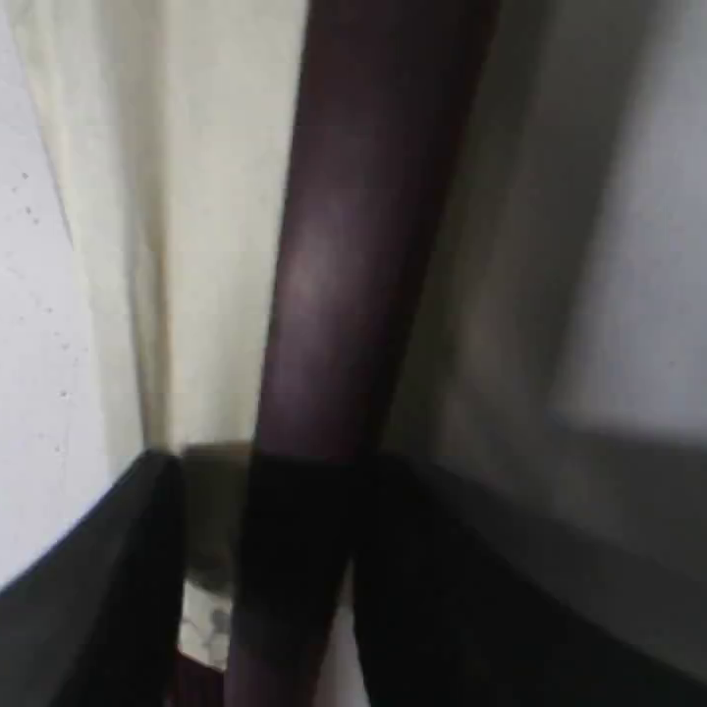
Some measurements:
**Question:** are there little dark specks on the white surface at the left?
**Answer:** yes, the white surface on the left has small dark specks on it.

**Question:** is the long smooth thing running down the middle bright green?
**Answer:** no, it's dark maroon

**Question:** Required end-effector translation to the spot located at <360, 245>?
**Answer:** 0.8 centimeters to the right, 4.5 centimeters up and 2.4 centimeters back, relative to the hand.

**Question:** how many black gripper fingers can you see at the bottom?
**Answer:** two

